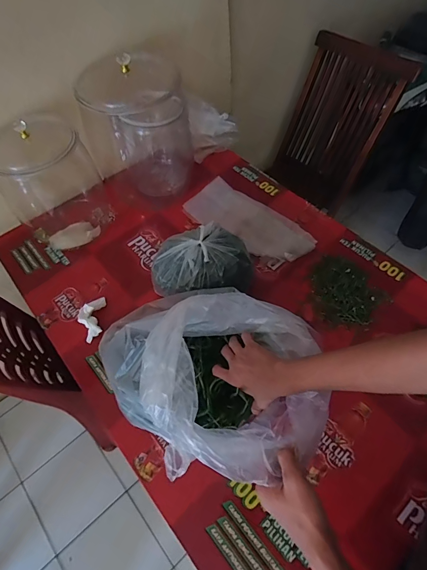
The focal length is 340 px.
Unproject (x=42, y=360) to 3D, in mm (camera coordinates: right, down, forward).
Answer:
(-545, 239, 1088)

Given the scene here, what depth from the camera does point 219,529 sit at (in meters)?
0.617

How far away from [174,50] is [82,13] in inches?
11.80

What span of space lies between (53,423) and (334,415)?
138.3cm

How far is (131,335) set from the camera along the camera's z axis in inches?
20.73

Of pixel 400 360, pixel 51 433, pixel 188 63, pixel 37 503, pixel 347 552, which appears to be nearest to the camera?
pixel 400 360

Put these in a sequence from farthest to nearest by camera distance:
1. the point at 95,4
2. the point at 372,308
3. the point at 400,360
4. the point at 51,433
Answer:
1. the point at 51,433
2. the point at 95,4
3. the point at 372,308
4. the point at 400,360

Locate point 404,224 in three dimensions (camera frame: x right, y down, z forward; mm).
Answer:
(1011, -320, 1809)

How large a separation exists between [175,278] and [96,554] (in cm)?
112.2

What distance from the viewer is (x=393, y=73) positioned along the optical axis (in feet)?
4.315

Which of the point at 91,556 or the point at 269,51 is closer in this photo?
the point at 91,556

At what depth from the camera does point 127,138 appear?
94.9 cm

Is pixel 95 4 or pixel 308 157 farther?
pixel 308 157

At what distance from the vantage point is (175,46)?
43.98 inches

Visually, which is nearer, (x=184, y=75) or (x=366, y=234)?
(x=184, y=75)

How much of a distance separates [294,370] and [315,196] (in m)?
1.624

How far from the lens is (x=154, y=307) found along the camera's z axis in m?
0.706

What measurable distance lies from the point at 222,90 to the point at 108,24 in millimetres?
449

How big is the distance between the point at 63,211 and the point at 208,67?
73.3cm

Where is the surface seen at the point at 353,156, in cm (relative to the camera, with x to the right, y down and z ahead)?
(70.5, -64.9, 172.1)

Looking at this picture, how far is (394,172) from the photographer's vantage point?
1.692 metres

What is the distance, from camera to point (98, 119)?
2.837 ft

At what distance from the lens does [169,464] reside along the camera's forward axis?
0.468m
